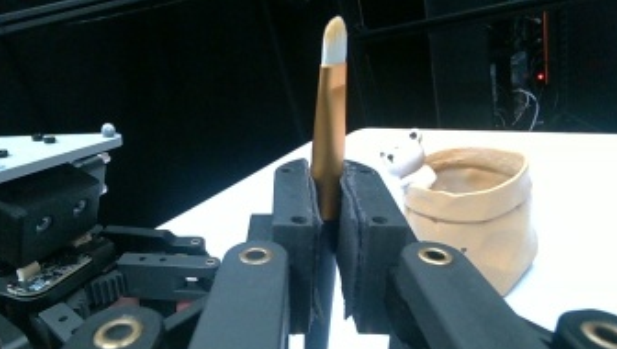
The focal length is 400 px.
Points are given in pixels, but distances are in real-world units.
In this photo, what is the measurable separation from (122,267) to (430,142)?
0.455 metres

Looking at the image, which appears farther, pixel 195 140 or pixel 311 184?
pixel 195 140

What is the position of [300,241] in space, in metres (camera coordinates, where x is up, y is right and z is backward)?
(-0.013, -0.002, -0.078)

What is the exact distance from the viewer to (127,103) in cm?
110.8

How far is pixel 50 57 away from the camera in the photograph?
969mm

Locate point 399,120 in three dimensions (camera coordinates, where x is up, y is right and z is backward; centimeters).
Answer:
(20.5, 34.5, -154.5)

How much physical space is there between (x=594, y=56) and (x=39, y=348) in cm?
175.6

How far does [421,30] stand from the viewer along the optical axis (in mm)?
1258

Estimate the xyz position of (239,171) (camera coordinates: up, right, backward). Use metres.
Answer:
(0.009, -0.239, -1.378)

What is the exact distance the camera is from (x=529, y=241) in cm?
24.9

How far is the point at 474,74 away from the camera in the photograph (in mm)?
1454

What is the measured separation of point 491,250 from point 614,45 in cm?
150.4

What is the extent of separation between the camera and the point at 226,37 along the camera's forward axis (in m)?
1.283

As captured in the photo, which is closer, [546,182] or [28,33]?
[546,182]

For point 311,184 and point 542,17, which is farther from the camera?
point 542,17

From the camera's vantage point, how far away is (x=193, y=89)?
48.57 inches

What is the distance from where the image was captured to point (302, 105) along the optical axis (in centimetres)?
150.7

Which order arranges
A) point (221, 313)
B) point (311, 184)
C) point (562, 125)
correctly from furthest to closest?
point (562, 125)
point (311, 184)
point (221, 313)

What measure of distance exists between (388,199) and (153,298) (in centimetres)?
14.5

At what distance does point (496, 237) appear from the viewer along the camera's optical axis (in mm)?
234

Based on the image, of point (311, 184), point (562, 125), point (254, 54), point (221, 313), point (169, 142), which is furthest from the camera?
point (562, 125)

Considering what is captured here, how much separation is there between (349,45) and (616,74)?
2.924 ft

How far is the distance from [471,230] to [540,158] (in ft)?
0.722
